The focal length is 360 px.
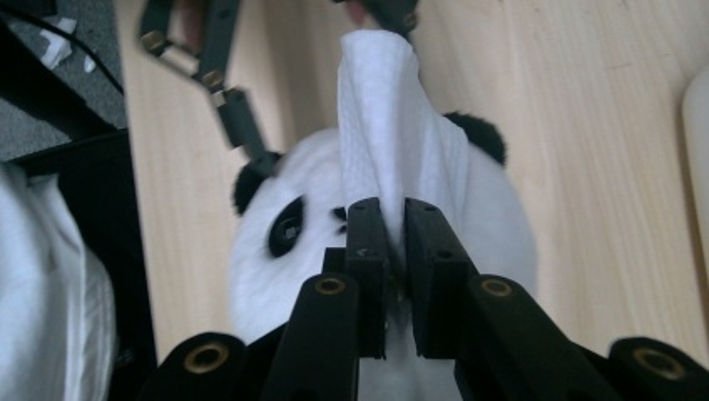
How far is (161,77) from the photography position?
24.3 centimetres

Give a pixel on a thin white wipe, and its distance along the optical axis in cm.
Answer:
(380,109), 10.3 cm

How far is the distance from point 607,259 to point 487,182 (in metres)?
0.144

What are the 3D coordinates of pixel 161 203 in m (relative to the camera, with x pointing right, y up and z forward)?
(-0.124, -0.001, 0.233)

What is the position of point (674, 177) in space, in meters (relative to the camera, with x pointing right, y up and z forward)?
(0.204, 0.015, 0.229)

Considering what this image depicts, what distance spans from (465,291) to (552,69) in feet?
0.745

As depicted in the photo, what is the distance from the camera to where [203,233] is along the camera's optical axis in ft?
0.755

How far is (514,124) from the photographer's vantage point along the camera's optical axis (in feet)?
0.771

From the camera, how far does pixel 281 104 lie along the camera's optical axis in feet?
0.785

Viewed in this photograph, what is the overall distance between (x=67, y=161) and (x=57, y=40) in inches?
31.46

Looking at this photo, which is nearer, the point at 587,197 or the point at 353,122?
the point at 353,122

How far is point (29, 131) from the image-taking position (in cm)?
92.6

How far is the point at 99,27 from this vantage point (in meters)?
0.963

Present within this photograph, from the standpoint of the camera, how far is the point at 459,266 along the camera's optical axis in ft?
0.240

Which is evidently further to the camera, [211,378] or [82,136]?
[82,136]

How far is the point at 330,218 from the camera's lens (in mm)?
111

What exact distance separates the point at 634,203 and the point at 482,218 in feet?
0.547

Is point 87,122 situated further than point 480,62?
Yes
